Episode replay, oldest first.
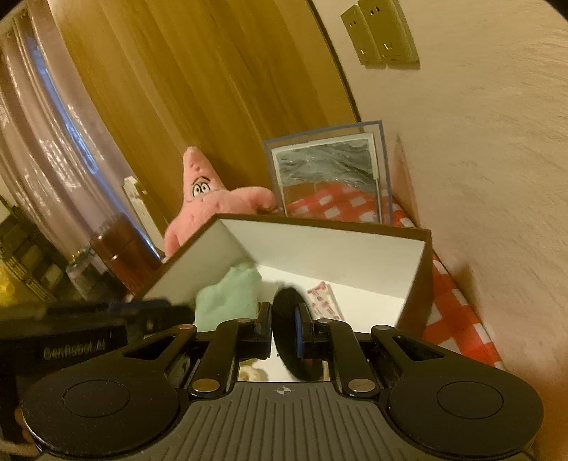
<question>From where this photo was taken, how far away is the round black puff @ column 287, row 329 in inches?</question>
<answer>Approximately 5.2 inches.</answer>
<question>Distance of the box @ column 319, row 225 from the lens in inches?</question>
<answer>Approximately 11.8 inches.</answer>
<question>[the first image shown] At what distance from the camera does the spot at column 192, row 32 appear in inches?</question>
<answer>Approximately 14.4 inches.</answer>
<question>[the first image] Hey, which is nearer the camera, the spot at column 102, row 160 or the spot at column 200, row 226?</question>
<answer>The spot at column 200, row 226.</answer>
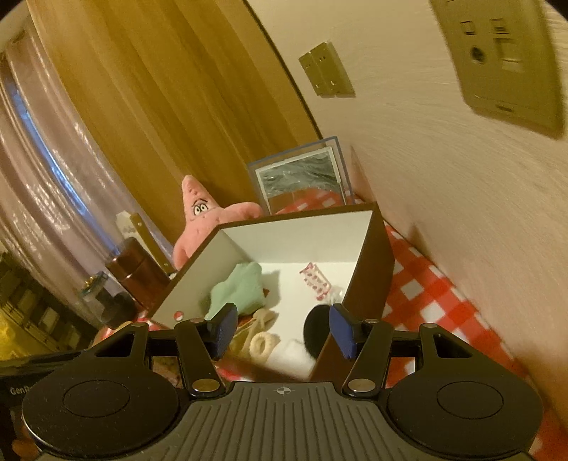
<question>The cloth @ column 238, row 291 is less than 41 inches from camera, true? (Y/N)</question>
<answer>Y.</answer>
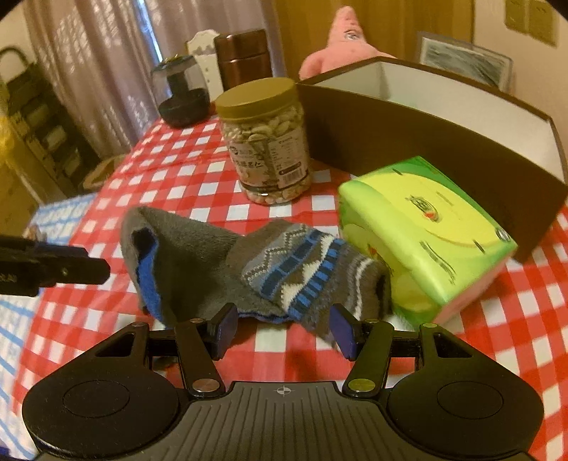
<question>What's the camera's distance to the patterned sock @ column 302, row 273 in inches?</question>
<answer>Approximately 9.2 inches.</answer>
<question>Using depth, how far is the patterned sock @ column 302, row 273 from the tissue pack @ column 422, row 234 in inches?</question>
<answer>Approximately 4.3 inches.</answer>
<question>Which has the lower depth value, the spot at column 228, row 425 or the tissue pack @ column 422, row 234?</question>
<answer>The spot at column 228, row 425.</answer>
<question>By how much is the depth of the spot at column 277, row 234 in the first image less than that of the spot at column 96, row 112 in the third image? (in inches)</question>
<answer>40.9 inches.</answer>
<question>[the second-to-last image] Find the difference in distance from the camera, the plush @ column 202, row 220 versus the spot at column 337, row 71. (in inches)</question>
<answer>Approximately 10.3 inches.</answer>
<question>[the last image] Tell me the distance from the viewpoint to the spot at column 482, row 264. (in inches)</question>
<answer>Approximately 5.5 inches.</answer>
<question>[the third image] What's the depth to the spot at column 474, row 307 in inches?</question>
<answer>Approximately 7.9 inches.</answer>
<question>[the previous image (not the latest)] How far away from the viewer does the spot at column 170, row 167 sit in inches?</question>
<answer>Approximately 24.0 inches.</answer>
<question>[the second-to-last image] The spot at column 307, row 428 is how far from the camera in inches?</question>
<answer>Approximately 1.9 inches.</answer>
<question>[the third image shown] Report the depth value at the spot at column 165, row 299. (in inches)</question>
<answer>Approximately 8.3 inches.</answer>
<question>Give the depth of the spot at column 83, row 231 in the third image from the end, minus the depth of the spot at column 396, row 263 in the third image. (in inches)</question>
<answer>54.6 inches.</answer>
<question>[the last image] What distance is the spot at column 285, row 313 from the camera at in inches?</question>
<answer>Approximately 8.5 inches.</answer>
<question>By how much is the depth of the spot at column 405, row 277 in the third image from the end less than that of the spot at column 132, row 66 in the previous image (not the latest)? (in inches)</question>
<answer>7.4 inches.</answer>
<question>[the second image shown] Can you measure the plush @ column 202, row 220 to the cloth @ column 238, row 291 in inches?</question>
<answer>Approximately 7.8 inches.</answer>
